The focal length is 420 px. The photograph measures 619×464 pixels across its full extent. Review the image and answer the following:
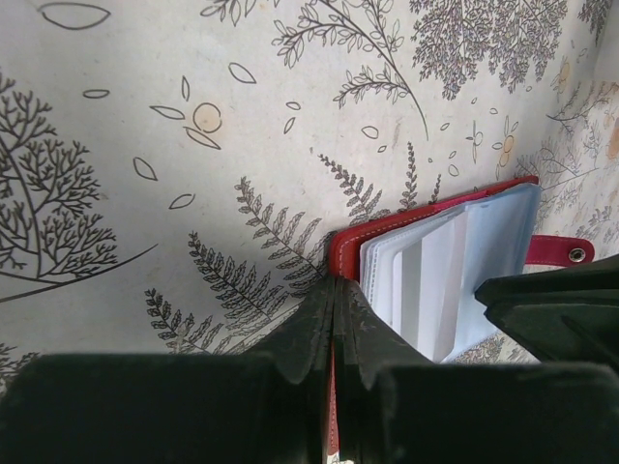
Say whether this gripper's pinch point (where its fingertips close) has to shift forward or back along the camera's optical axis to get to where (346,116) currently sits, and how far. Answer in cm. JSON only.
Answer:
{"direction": "back", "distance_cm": 1.8}

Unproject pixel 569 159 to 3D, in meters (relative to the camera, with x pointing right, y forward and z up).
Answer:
(0.176, 0.267, 0.049)

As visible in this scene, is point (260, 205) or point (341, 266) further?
point (341, 266)

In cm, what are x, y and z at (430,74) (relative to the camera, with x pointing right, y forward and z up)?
(4.5, 14.9, 5.8)

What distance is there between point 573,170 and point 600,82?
0.059 metres

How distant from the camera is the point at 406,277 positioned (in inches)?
6.56

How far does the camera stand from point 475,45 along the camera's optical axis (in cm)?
16.1

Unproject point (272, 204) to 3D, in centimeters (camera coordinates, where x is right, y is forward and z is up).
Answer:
(-1.1, 12.4, 0.8)

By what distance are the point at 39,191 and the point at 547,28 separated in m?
0.218

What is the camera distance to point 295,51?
0.112 meters

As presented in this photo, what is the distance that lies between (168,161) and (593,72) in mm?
267

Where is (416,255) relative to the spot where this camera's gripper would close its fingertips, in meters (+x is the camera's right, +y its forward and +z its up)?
(0.034, 0.017, 0.011)

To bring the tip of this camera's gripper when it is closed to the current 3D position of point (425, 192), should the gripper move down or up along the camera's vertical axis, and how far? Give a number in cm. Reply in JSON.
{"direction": "up", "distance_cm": 3.7}

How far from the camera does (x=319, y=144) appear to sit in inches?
5.04

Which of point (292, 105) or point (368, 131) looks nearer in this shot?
point (292, 105)

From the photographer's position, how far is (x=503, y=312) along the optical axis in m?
0.205

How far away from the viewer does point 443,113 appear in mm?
162

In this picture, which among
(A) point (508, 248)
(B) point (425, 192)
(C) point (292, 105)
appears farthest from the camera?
(A) point (508, 248)

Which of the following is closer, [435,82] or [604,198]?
[435,82]

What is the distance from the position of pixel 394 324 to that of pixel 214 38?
0.125m

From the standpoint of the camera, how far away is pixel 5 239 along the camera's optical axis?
86mm

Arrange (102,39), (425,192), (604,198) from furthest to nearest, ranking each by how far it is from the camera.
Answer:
(604,198) → (425,192) → (102,39)

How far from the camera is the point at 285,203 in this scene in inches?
5.01

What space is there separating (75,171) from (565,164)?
0.284 m

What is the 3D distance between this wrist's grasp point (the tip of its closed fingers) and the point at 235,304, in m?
0.038

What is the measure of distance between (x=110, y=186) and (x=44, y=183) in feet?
0.040

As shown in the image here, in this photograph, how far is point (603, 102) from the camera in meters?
0.274
